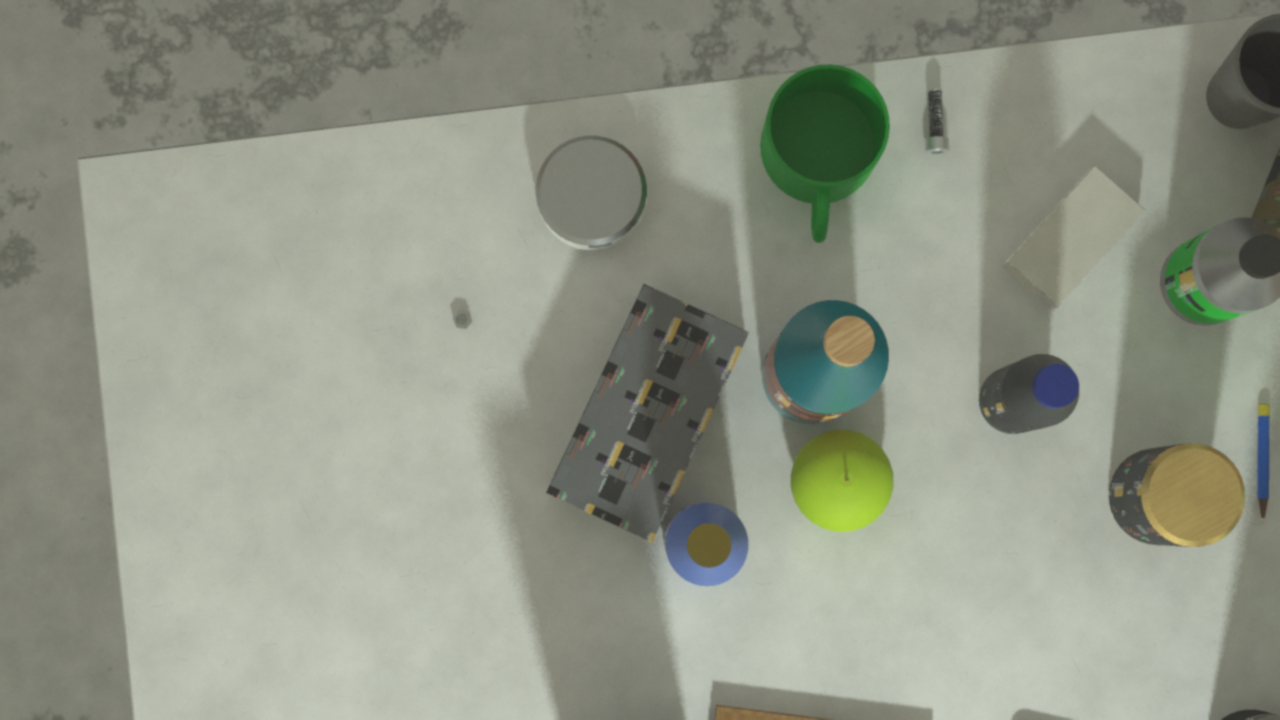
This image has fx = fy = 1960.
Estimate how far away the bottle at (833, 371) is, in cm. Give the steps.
True size: about 7.3 cm
Edge pixels: (786, 324), (863, 402)
Apparent size = sqrt((863 - 786)^2 + (402 - 324)^2) = 110 px
Distance from the camera = focal length * true size / apparent size = 1960 * 7.3 / 110 = 130.1 cm
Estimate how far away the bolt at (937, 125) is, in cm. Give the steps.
True size: about 5.1 cm
Edge pixels: (937, 89), (937, 153)
Apparent size = 153 - 89 = 64 px
Distance from the camera = focal length * true size / apparent size = 1960 * 5.1 / 64 = 156.2 cm
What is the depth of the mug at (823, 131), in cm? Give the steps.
True size: about 10.5 cm
Edge pixels: (782, 190), (863, 76)
Apparent size = sqrt((863 - 782)^2 + (190 - 76)^2) = 140 px
Distance from the camera = focal length * true size / apparent size = 1960 * 10.5 / 140 = 147.0 cm
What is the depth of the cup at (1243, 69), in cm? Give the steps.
True size: about 6.9 cm
Edge pixels: (1243, 36), (1243, 128)
Apparent size = 128 - 36 = 92 px
Distance from the camera = focal length * true size / apparent size = 1960 * 6.9 / 92 = 147.0 cm
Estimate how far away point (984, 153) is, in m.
1.52
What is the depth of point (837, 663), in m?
1.49
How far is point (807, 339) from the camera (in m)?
1.29
